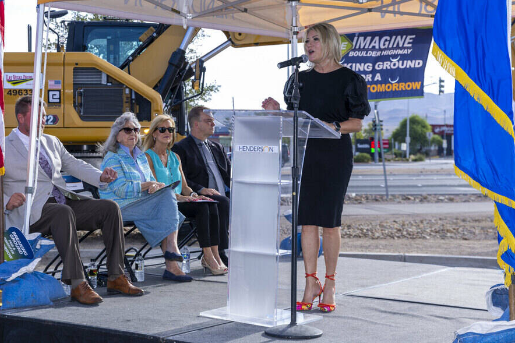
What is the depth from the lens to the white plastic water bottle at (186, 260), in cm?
623.4
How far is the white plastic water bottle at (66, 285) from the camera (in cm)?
505.1
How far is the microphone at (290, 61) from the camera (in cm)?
392.9
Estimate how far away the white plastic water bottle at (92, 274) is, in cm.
547.3
